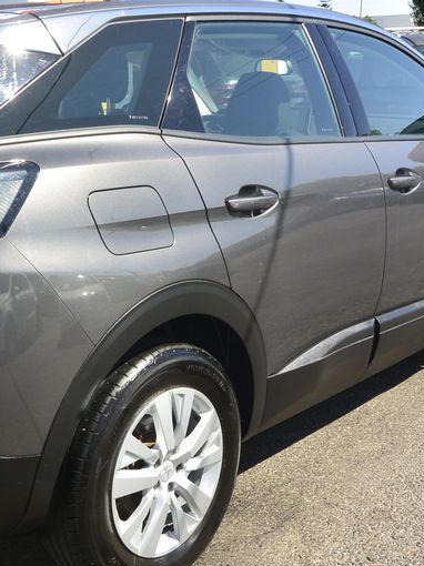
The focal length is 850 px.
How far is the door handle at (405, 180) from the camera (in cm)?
308.9
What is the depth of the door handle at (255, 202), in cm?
244.2
